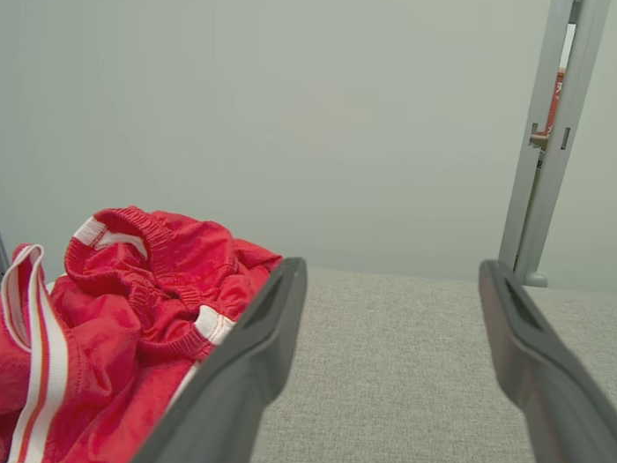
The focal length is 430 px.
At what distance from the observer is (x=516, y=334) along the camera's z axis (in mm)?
78

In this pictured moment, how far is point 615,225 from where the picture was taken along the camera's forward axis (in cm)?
66.8

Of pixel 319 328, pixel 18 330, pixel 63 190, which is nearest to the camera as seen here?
pixel 18 330

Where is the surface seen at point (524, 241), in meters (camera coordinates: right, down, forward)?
(0.387, 0.016, 0.725)

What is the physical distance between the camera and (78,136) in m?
0.822

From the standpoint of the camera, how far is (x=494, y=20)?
0.601 m

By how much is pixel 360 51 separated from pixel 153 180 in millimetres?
430

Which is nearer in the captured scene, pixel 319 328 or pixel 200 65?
pixel 319 328

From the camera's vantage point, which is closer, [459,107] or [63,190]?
[459,107]

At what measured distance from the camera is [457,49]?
0.627m

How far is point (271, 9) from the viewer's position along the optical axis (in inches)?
26.24

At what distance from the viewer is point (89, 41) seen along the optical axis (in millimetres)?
750

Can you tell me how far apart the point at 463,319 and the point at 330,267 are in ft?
1.466

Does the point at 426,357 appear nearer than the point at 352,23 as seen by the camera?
Yes

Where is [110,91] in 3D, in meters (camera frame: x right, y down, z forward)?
(-0.322, -0.232, 0.775)

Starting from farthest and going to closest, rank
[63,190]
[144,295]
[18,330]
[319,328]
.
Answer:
1. [63,190]
2. [319,328]
3. [144,295]
4. [18,330]

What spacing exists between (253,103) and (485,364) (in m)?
0.563

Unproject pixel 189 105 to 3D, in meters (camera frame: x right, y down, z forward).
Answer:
(-0.191, -0.208, 0.754)

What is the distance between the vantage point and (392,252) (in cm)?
77.9

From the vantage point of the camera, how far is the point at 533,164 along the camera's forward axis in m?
0.668

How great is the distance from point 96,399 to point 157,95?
0.612 m

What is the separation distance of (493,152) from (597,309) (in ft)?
1.135

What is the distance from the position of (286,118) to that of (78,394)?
560mm
